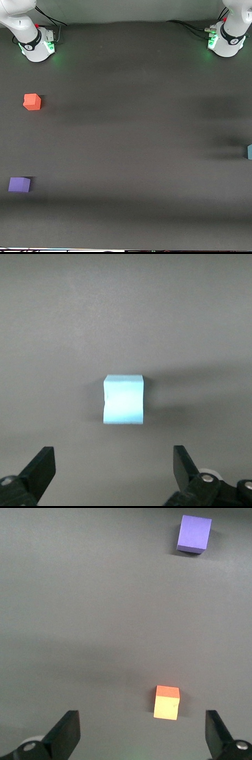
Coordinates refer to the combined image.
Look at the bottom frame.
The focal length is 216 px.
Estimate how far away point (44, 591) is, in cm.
55.3
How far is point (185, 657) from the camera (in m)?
0.570
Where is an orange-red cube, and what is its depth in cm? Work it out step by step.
Location: (167, 703)
Opposite edges: (165, 719), (168, 686)
Size in pixels = √((168 - 165)² + (719 - 686)²) = 33 px
Actual size ≈ 8.6 cm
Depth = focal length × actual size / size in pixels = 216 × 8.6 / 33 = 56.3 cm
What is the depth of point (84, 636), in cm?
57.3
